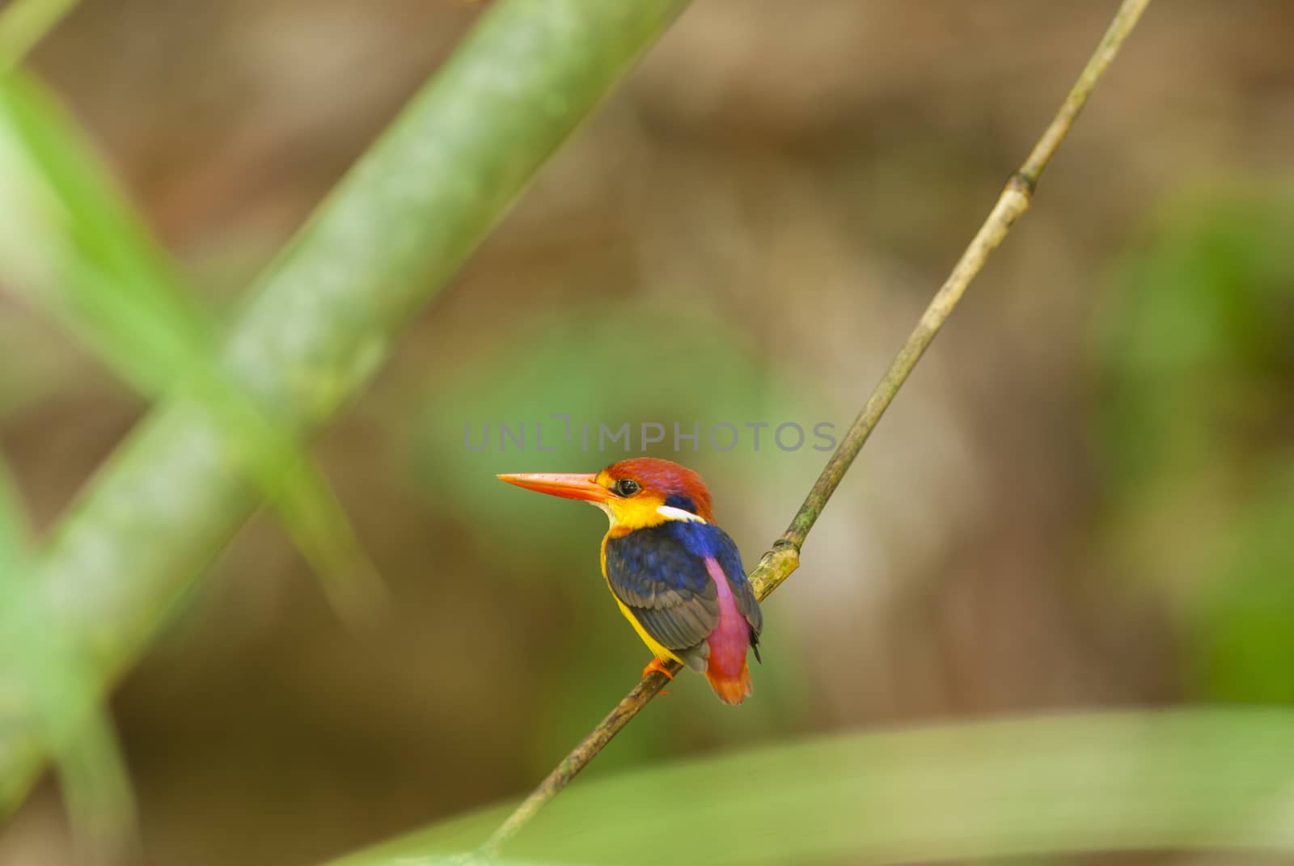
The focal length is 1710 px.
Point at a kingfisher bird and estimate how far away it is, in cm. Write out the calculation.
Location: (670, 566)
Edges: (602, 470), (750, 693)
Size in the image = sqrt((750 - 602)^2 + (693 - 470)^2) = 268 px
True size: about 8.4 cm
Distance = focal length * true size / size in the image = 1710 * 8.4 / 268 = 53.6 cm
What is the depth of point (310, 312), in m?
0.48
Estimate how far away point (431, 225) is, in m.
0.48
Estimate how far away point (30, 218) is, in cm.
33.1
